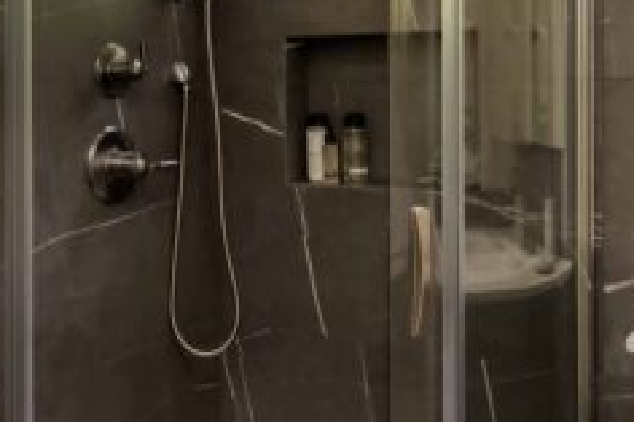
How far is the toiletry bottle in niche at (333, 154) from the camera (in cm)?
205.7
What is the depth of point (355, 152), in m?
2.017
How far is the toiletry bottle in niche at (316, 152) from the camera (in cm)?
206.4
